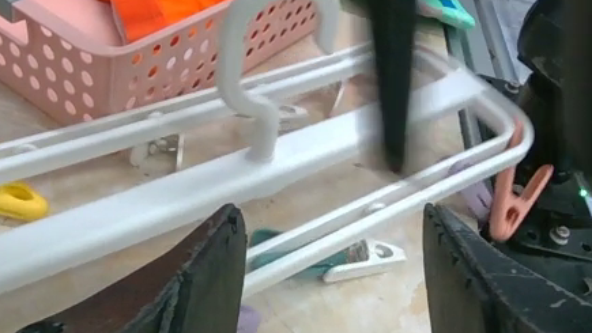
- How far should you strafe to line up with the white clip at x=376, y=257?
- right 1.0 inches
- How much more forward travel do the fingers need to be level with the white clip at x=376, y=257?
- 3.5 inches
